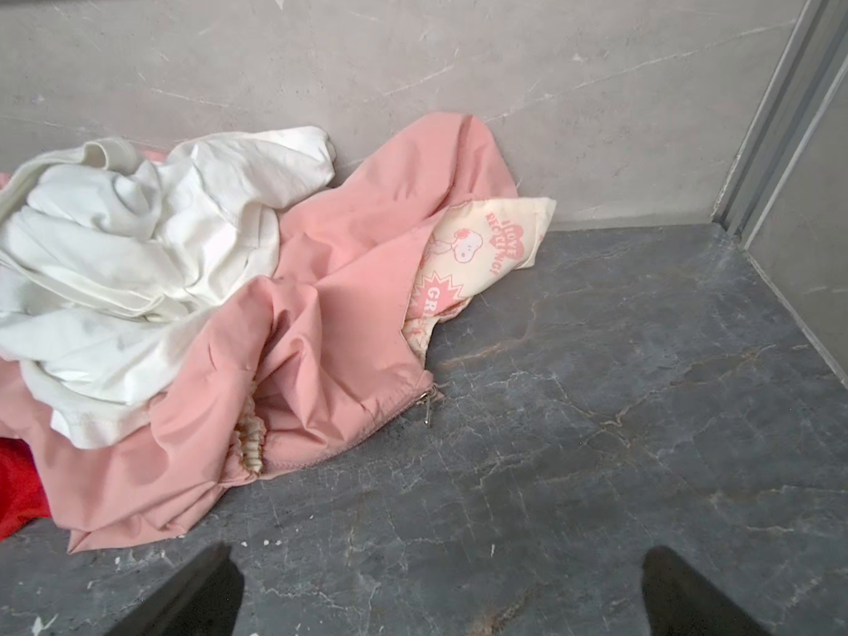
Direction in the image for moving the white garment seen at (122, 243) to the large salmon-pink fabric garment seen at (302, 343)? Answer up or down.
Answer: down
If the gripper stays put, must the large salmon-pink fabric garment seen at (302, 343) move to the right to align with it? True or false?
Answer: true
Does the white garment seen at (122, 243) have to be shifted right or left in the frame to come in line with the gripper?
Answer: right
